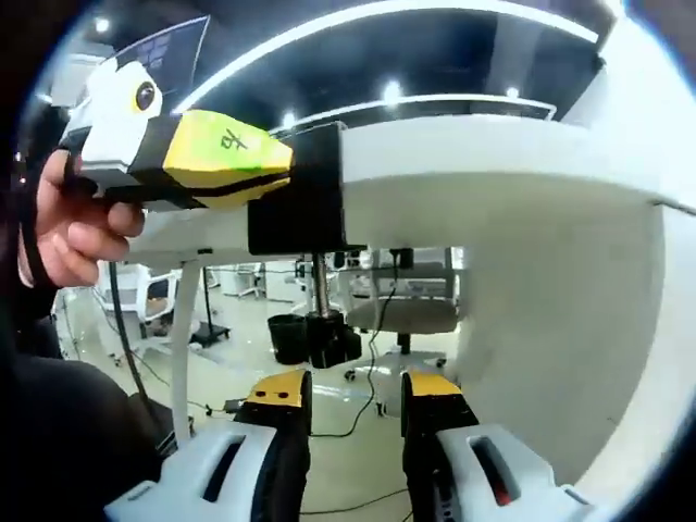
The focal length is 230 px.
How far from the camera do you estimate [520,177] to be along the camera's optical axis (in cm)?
6.8

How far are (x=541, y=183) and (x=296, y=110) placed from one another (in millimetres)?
3738

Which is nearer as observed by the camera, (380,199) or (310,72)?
(380,199)

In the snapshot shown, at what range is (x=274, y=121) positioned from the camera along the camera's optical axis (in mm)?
3060

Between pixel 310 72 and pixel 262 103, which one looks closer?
pixel 310 72

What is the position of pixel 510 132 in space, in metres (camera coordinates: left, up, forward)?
(-0.058, 0.050, 0.064)

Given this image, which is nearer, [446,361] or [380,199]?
[380,199]

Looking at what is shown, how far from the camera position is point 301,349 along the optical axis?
4.495 ft

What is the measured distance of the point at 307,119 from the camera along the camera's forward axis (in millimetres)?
2981

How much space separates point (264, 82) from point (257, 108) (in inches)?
24.18

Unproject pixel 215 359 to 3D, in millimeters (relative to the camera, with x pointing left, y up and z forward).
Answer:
(1017, -700, 1283)

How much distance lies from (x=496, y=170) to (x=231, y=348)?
6.350ft

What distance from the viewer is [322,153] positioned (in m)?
0.084

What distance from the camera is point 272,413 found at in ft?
0.208

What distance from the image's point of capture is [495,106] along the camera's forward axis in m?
2.347

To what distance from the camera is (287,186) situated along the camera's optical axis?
0.089 meters

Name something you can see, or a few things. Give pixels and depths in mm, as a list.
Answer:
- black knob (322,339): 110 mm
- black clamp (296,207): 88 mm

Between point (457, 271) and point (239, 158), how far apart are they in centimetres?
123.1
